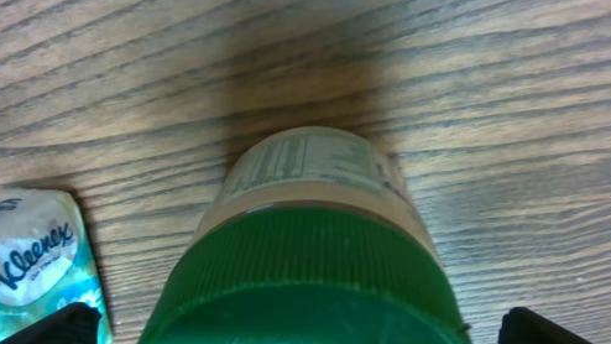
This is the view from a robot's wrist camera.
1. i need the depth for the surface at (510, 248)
15.2 cm.
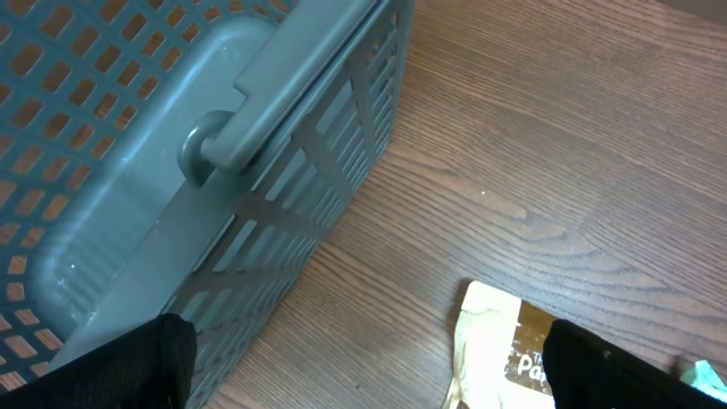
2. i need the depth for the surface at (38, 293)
35.3 cm.
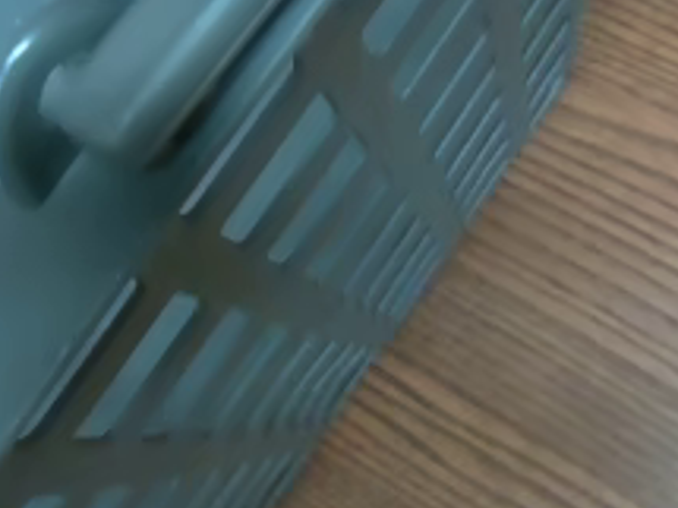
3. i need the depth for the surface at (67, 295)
12.0 cm.
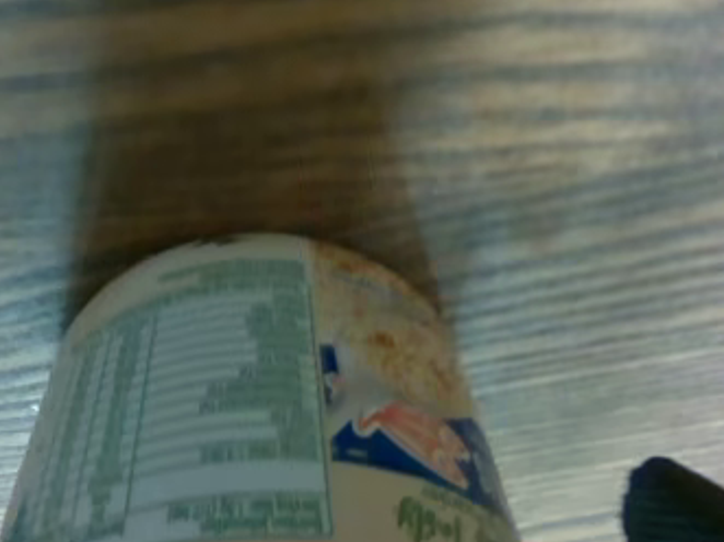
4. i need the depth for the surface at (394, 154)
10.1 cm.
